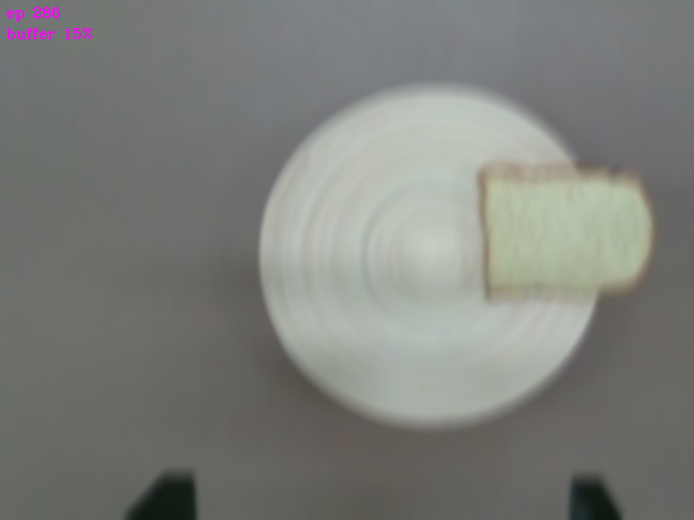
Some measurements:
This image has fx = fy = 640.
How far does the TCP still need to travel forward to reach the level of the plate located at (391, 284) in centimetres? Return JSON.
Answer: {"estimate_cm": 42}
